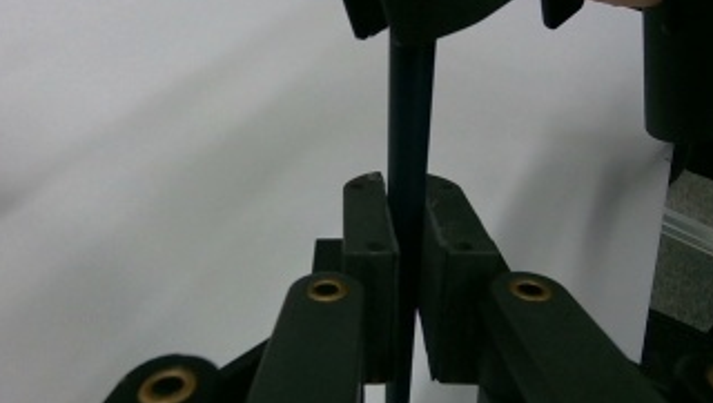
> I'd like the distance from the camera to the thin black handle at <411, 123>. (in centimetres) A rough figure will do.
8 centimetres
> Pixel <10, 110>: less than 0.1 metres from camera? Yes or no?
no
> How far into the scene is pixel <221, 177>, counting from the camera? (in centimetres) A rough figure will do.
24 centimetres
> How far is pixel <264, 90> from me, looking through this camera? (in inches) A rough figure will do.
11 inches
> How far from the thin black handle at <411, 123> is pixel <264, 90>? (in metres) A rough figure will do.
0.22 metres
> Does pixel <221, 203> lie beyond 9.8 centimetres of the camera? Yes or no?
yes
